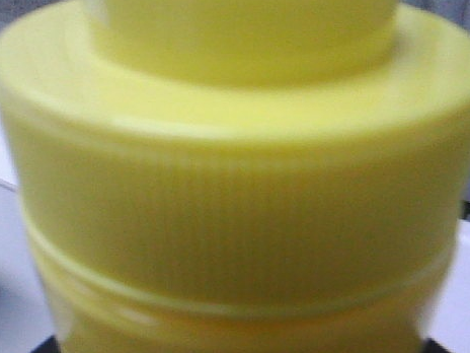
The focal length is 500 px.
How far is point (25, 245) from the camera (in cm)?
23.2
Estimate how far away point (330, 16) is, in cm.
16.6
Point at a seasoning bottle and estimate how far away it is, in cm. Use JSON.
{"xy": [244, 161], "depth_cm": 11.4}
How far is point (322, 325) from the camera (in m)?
0.10
